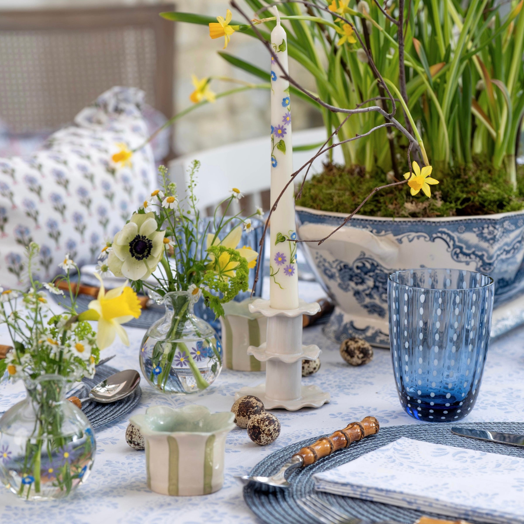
### The flower shaped ceramic dish located at (x=184, y=448): how wide? Tell me briefly.
6.7 cm, roughly.

### hey which is further back, the flower shaped ceramic dish located at (x=184, y=448) or the white ruffled candlestick
Tell me briefly.
the white ruffled candlestick

### From this photo, how wide is the blue glass tumbler with white dots located at (x=439, y=339)? Tell me briefly.
About 7.9 cm.

### Compute the norm of the vector from the clear glass vase located at (x=181, y=349) to the flower shaped ceramic dish located at (x=184, y=448). Tell me briefly.
15.0 cm or so.

### Would the clear glass vase located at (x=181, y=349) make it through a 11 cm-wide passage?
yes

